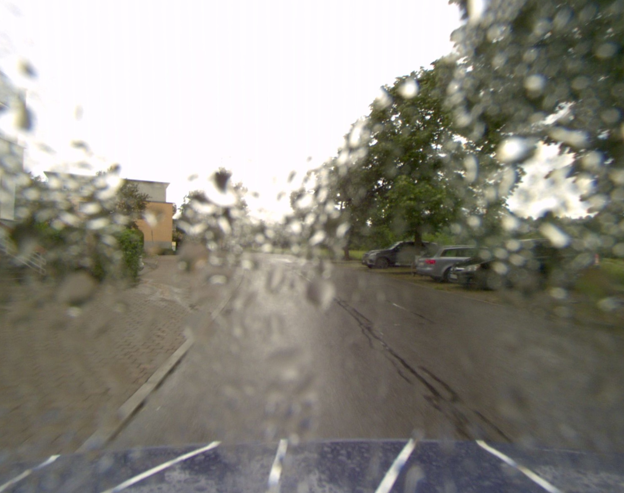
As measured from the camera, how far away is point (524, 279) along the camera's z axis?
12.2 metres

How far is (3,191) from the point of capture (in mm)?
15196

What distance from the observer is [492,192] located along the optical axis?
2068 centimetres

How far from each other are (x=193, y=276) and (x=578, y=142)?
638 inches

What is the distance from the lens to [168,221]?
5300cm

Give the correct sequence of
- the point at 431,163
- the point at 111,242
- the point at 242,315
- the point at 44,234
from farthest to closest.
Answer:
the point at 431,163, the point at 44,234, the point at 111,242, the point at 242,315

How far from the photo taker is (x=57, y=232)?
1441 cm

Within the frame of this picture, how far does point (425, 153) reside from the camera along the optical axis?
17584 mm

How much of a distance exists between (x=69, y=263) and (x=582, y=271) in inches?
639

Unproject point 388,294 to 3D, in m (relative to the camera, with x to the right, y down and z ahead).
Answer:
(2.43, 1.55, 12.68)

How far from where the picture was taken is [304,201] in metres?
34.9

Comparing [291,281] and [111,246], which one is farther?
[291,281]

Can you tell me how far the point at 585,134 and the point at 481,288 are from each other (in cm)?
576

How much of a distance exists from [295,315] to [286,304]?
1679 millimetres

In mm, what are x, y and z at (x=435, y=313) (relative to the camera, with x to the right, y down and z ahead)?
(2816, 1551, 9120)

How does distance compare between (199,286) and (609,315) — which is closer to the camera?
(609,315)

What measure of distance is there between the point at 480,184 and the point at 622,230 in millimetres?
8962

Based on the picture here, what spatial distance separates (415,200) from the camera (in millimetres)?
15859

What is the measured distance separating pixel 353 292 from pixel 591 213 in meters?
7.04

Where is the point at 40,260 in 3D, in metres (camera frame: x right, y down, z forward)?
(-8.79, 0.44, 11.71)

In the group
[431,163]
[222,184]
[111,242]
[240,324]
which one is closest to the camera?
[240,324]

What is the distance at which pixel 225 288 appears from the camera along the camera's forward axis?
13.9m

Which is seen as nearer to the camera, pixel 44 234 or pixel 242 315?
pixel 242 315
